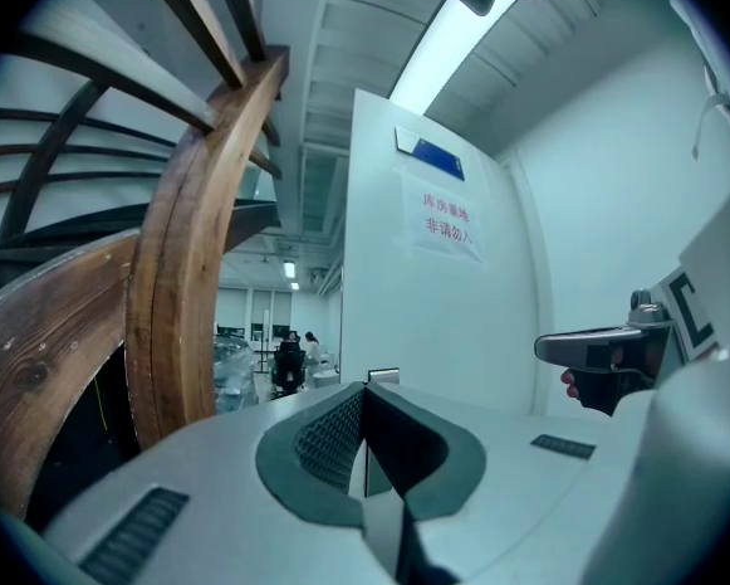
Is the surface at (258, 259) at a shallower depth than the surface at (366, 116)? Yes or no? no
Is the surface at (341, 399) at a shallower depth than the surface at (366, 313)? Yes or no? yes
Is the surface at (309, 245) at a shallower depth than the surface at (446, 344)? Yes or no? no
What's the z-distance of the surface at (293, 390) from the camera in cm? roughly 274.5cm
